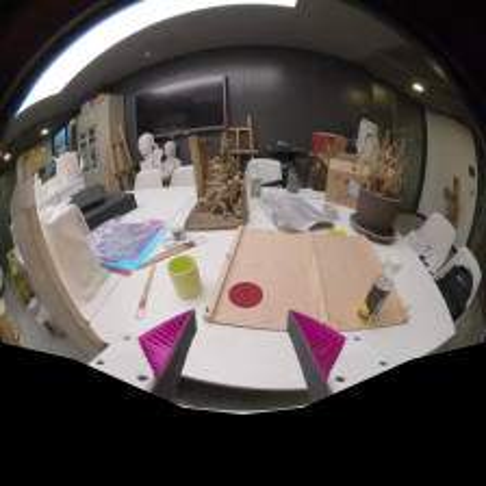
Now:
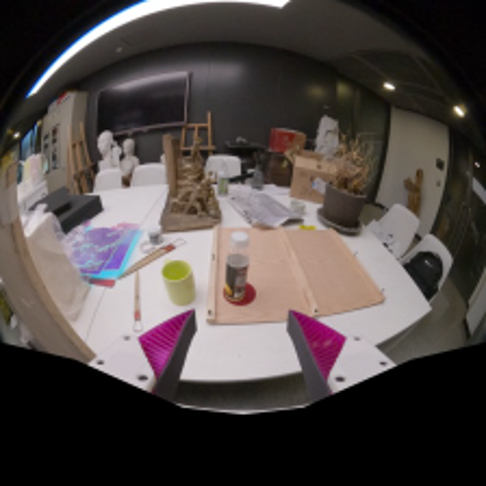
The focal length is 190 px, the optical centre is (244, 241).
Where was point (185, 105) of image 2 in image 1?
[224, 109]
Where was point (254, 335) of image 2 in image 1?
[249, 340]
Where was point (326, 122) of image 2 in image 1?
[365, 126]
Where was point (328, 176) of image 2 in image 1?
[362, 179]
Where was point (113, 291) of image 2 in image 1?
[128, 280]
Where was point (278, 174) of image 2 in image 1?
[319, 179]
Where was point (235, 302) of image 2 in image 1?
[238, 303]
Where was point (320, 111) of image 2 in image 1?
[358, 115]
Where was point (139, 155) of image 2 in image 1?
[181, 157]
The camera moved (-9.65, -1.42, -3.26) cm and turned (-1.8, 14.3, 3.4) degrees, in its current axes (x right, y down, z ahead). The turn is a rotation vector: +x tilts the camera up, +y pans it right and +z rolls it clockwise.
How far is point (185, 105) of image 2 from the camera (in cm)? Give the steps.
Match in image 1: (224, 109)
Lens distortion: too large to triangulate
Estimated depth ≈ 191.8 cm
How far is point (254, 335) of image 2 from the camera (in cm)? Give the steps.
Match in image 1: (249, 340)
Lens distortion: too large to triangulate
Estimated depth ≈ 40.9 cm
